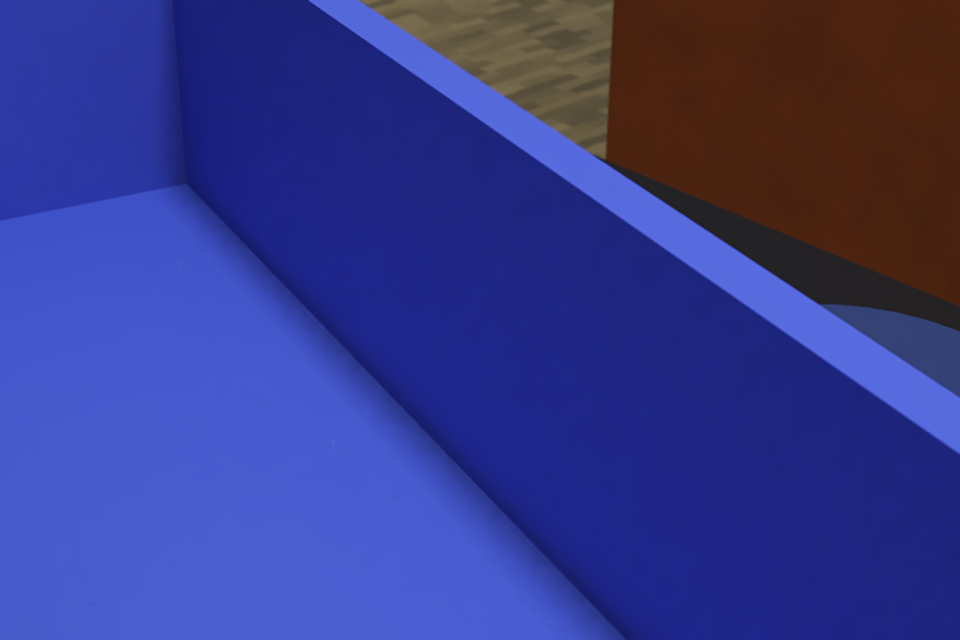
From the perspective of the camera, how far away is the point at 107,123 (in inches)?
16.39

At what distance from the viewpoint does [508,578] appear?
0.958 ft

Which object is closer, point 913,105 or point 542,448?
point 542,448

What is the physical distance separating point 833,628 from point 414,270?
0.399 feet

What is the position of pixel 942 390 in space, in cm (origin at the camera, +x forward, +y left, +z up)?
(20.8, -5.6, -0.9)

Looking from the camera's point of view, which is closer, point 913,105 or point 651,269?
point 651,269

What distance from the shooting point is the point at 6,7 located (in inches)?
15.43

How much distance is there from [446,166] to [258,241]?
10.7 centimetres

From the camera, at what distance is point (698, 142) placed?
77.2 cm

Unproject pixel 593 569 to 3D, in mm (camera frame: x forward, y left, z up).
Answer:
(283, -19, -41)

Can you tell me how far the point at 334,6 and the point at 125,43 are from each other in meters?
0.095

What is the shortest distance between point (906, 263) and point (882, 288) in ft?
1.064

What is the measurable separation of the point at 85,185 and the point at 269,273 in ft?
0.201

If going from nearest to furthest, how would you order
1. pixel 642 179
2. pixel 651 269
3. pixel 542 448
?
1. pixel 651 269
2. pixel 542 448
3. pixel 642 179

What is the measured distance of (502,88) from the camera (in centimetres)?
222.0

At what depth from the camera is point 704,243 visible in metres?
0.243

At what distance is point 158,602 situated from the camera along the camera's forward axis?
28.5 cm

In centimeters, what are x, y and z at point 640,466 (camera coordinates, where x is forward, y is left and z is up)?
(26.1, -2.4, -2.2)

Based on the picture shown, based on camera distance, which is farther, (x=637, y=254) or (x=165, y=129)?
(x=165, y=129)

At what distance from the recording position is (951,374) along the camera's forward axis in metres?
0.322

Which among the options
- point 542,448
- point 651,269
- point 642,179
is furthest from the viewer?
point 642,179

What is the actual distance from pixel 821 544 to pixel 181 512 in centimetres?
12.9

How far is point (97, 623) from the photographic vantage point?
0.280 metres
